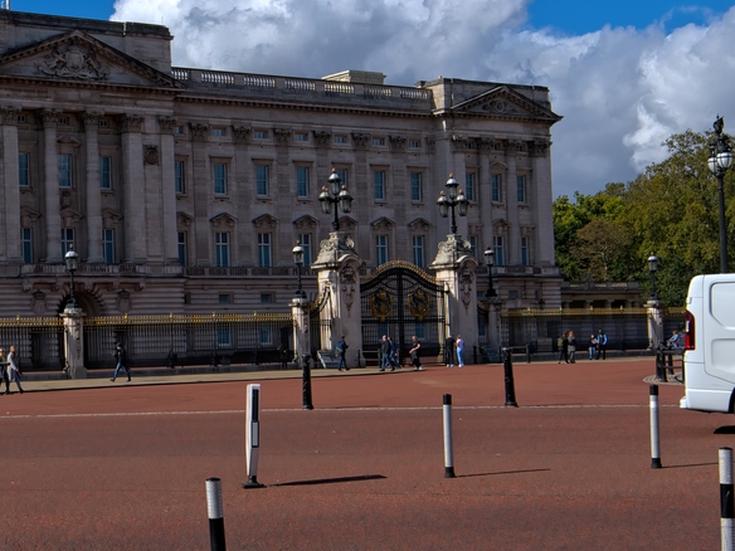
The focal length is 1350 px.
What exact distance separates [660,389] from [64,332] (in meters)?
27.5

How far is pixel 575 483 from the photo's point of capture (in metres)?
14.1

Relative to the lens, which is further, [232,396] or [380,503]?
[232,396]

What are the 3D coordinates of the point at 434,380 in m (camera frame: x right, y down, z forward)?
(2.02, 3.28, 42.70)

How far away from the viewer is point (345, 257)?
5264cm

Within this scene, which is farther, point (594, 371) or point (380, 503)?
point (594, 371)

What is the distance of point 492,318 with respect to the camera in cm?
6430

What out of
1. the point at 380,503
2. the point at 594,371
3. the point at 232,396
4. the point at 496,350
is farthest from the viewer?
the point at 496,350

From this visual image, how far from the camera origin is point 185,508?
1239 cm

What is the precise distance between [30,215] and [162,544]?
6534 centimetres

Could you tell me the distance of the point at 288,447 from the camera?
64.0ft

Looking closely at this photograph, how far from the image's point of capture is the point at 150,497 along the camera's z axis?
1327 centimetres

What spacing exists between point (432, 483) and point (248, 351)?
165 feet

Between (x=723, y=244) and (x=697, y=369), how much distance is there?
36.6 feet

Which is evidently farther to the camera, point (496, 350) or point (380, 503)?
point (496, 350)

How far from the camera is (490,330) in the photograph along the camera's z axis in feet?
213

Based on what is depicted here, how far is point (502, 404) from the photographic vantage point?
2931 cm

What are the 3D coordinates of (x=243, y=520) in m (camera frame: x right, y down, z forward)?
(-1.09, 2.16, 11.83)

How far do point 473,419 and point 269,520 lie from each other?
12975 millimetres

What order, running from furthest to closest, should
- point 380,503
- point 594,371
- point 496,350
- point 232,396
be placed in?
point 496,350
point 594,371
point 232,396
point 380,503

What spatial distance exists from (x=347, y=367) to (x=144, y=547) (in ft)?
137

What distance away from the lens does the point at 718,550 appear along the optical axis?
10.0 meters

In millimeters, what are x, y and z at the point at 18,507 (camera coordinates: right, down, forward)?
(-3351, 2238, 12661)
